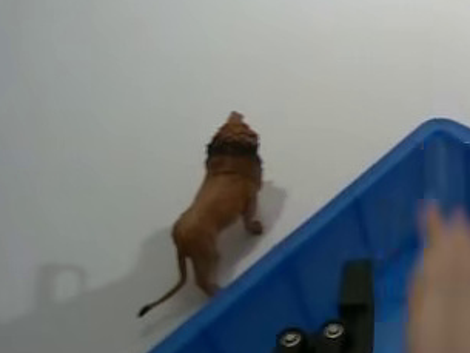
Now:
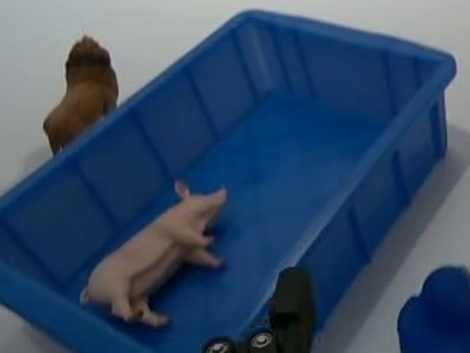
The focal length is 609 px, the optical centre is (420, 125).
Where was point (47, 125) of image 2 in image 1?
[176, 233]
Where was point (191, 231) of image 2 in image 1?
out of view
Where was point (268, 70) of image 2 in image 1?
[448, 188]
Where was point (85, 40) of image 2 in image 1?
[234, 121]
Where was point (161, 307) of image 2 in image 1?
out of view
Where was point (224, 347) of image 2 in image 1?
on the gripper
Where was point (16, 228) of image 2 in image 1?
out of view
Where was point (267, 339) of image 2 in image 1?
on the gripper
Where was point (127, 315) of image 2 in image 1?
out of view
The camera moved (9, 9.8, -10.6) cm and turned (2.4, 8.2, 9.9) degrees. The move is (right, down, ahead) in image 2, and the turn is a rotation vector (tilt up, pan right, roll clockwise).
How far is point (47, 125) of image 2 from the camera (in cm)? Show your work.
Match in image 1: (176, 233)
Lens distortion: small
Corrected for the turn = (176, 233) rotated by (-2.4, -8.2, -9.9) degrees = (92, 320)
Shift in y = 320 − 125 = 195 px
Pixels from centre = 320 − 125 = 195 px
Depth = (focal length × move down − pixels from centre × move ahead) ÷ shift = (609 × 9.8 − 195 × (-10.6)) ÷ 195 = (5968.2 − (-2067)) ÷ 195 = 8035.2 ÷ 195 = 41.2 cm
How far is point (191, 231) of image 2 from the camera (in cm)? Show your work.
Match in image 1: out of view, so can't triangulate
Depth by eye ≈ 35.0 cm
